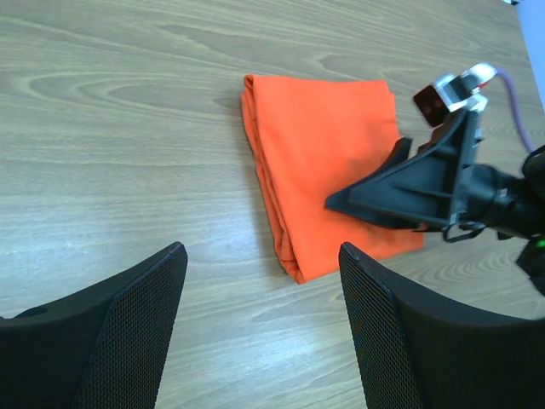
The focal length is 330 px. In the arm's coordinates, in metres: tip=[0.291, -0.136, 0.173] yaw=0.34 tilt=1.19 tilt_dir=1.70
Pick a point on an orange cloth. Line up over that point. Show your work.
Orange cloth: at (320, 135)
Where the gripper would land: (184, 274)
Gap right in the image ~ 0.126 m
Gap up in the image ~ 0.144 m
Image right, in the arm's axes = (cos(yaw), sin(yaw)) = (cos(0.34), sin(0.34)) = (0.943, 0.333)
Image up, in the arm's axes = (-sin(yaw), cos(yaw)) = (-0.333, 0.943)
Move = gap right * image right + gap up * image up = 0.126 * (0.943, 0.333) + 0.144 * (-0.333, 0.943) = (0.071, 0.178) m
Target = tip + move = (0.291, -0.136) + (0.071, 0.178) = (0.362, 0.042) m
Length of the move = sqrt(0.071**2 + 0.178**2) = 0.192 m
Lined up already (within 0.02 m)? 0.192 >= 0.02, so no
